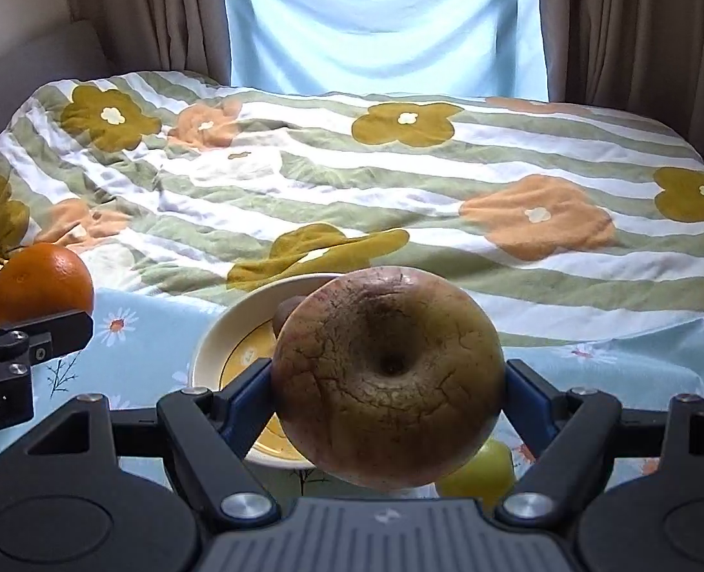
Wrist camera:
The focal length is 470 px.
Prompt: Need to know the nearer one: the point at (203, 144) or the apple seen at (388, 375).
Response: apple seen at (388, 375)

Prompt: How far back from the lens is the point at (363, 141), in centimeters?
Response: 111.6

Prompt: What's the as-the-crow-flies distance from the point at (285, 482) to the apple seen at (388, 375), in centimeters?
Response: 26.0

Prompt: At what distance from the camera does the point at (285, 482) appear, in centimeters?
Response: 33.9

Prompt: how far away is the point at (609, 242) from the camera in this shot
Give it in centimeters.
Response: 75.3

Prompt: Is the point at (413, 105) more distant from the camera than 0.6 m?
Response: Yes

